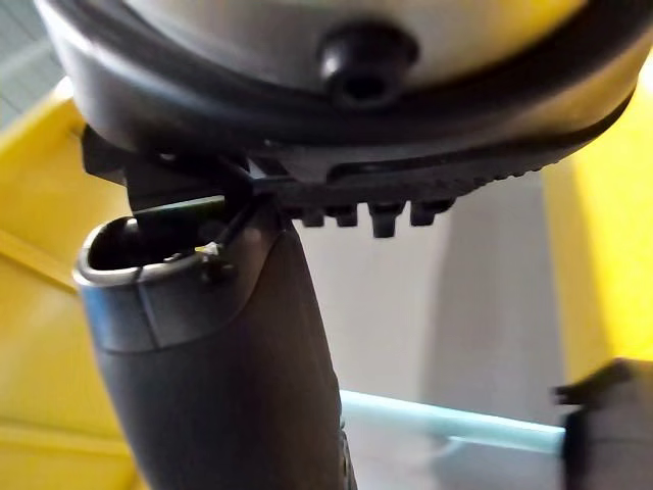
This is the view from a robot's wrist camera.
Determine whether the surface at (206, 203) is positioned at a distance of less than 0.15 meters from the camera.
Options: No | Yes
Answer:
Yes
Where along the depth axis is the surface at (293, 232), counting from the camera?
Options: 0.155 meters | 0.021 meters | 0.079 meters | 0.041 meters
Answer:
0.079 meters
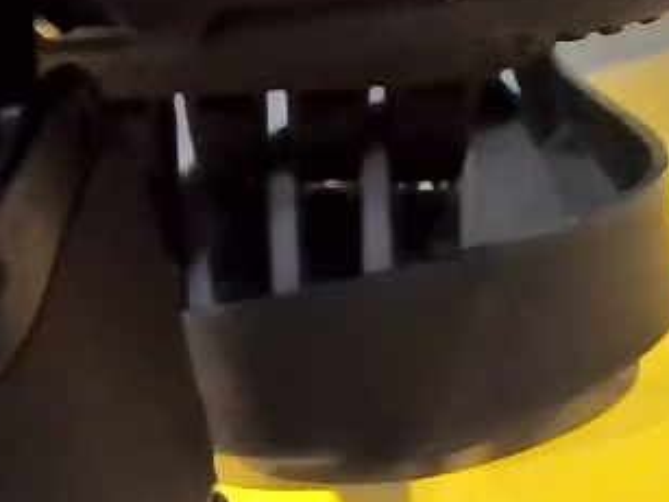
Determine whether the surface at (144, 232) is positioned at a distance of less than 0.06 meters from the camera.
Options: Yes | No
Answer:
No
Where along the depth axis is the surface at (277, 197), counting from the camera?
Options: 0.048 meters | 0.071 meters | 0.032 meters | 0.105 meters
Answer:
0.105 meters
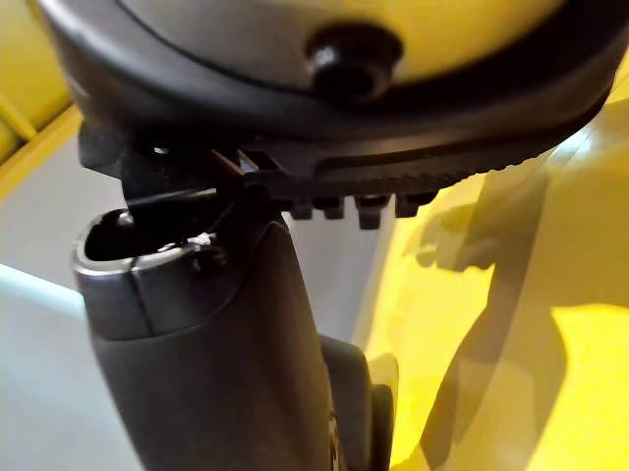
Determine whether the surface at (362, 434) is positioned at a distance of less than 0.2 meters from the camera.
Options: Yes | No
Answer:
Yes
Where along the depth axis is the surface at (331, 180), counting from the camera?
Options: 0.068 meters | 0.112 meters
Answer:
0.068 meters
